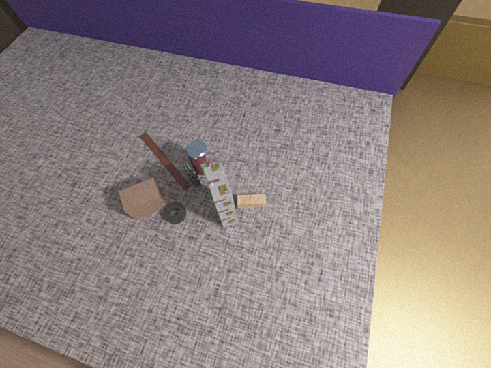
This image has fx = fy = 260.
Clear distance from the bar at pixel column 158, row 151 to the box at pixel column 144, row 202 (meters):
0.056
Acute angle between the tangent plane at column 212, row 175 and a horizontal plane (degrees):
0
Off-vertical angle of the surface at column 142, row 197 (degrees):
90
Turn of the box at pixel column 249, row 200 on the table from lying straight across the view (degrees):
1
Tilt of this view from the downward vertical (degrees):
27
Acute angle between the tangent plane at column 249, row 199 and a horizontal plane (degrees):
0
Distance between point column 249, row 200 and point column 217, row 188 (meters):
0.215
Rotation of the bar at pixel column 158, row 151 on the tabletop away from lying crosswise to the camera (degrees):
50
